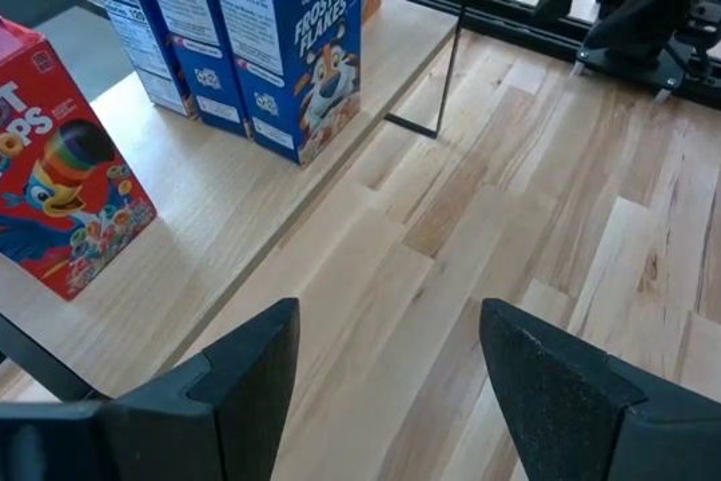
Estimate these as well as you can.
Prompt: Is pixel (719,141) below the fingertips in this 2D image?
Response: No

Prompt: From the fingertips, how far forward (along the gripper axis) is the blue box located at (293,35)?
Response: Approximately 14.6 cm

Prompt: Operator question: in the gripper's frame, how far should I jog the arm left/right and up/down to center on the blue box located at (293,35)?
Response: Left 4.3 cm; up 8.0 cm

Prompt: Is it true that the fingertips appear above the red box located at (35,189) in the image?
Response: No

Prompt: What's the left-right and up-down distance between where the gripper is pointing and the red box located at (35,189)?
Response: Left 15.8 cm; up 1.2 cm

